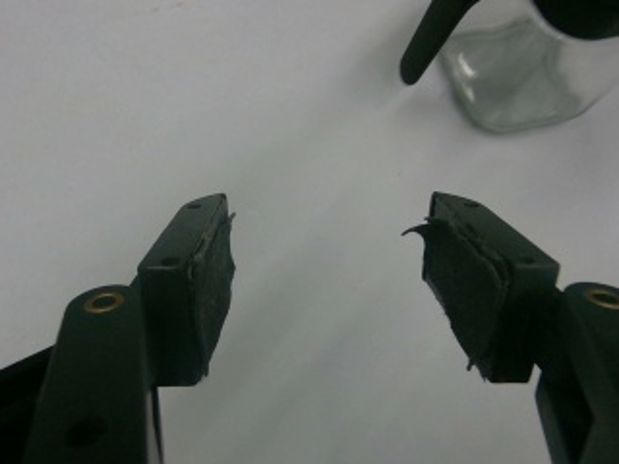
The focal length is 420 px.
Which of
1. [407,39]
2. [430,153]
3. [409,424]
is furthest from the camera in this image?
[407,39]

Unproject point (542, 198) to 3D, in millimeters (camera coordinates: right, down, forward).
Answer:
(114, -17, 208)

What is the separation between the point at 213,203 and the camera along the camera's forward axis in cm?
10.3

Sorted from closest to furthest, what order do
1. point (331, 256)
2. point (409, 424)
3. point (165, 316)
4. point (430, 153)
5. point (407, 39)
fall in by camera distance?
point (165, 316)
point (409, 424)
point (331, 256)
point (430, 153)
point (407, 39)

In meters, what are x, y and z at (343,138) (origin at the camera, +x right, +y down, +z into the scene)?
(0.017, -0.047, 0.210)

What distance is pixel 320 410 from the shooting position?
0.167 m

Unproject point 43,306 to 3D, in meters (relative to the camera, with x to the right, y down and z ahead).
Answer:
(-0.111, 0.031, 0.172)

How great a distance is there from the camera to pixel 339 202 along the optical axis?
19.8cm

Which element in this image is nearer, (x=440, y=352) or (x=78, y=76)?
(x=440, y=352)

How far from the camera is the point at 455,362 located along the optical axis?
17.8 cm

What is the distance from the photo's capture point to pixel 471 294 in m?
0.088

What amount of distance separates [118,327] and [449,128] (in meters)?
0.194

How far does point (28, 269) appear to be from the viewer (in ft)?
0.580

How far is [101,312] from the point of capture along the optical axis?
0.071 m

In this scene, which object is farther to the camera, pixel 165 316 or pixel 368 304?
pixel 368 304

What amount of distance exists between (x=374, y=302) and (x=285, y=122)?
98 millimetres

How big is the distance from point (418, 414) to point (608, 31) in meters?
0.155

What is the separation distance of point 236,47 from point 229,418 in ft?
0.601

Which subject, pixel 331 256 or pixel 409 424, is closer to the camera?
pixel 409 424

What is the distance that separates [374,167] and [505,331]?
0.449ft

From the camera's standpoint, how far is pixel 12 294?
0.173 metres

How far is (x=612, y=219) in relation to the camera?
8.15 inches

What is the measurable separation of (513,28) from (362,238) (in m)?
0.162
